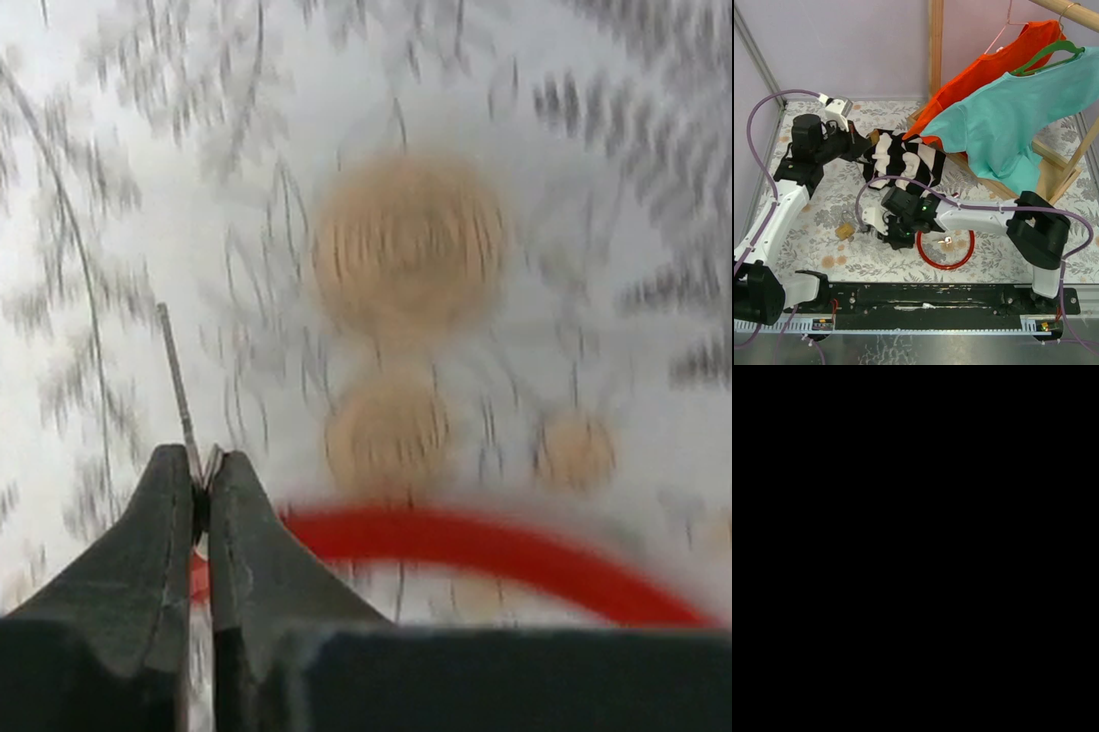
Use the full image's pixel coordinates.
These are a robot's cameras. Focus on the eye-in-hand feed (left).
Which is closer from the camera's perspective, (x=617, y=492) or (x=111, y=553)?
(x=111, y=553)

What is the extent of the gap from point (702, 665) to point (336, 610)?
1.95 inches

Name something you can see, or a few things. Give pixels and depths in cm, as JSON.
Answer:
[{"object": "thin bright metal blade", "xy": [176, 382], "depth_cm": 18.6}]

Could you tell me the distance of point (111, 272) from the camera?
7.03 inches

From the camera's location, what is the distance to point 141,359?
184 mm

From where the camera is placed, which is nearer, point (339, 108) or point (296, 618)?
point (296, 618)

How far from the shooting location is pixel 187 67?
17.0 cm

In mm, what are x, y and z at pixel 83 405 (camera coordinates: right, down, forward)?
(-62, 8, 185)

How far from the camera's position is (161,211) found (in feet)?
0.579

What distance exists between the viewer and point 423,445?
0.195m

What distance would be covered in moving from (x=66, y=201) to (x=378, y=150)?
64 millimetres

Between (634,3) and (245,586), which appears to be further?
(634,3)

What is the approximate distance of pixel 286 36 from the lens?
0.170 meters

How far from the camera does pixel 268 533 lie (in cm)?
10.3

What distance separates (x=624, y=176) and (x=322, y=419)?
0.077m

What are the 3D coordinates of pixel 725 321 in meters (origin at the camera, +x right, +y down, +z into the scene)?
(0.071, -0.009, 0.194)

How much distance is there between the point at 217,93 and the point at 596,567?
0.417ft

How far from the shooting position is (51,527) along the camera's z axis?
0.192 meters
